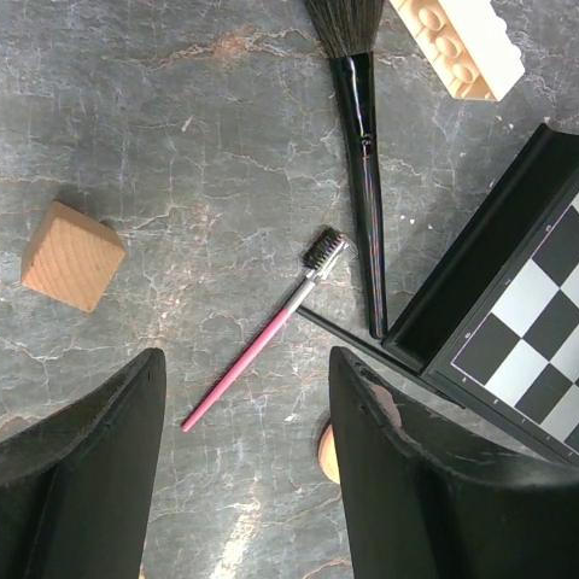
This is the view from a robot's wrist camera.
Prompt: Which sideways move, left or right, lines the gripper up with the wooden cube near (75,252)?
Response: Left

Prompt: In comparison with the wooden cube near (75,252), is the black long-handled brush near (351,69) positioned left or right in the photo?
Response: Right

